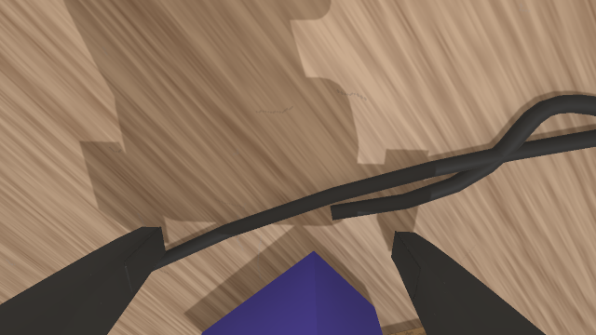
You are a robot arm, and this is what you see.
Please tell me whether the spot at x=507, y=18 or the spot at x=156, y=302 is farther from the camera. It would be the spot at x=156, y=302.
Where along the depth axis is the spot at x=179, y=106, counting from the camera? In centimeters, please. 9.6 cm.
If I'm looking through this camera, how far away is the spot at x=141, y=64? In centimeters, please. It's about 9.2 cm away.
